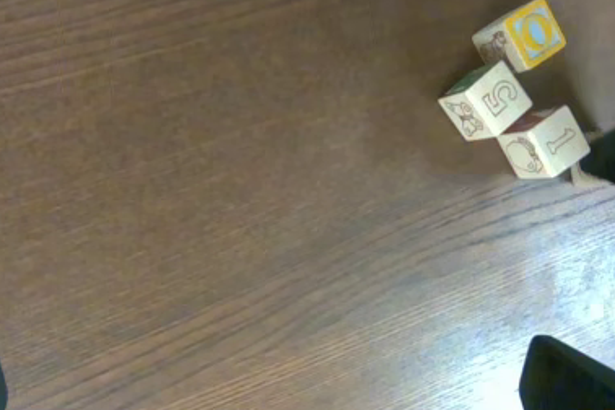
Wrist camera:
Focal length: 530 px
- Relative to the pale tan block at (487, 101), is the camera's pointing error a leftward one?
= yes
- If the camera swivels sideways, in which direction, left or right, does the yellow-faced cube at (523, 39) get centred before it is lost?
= right
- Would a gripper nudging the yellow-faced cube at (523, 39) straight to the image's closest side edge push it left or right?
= right
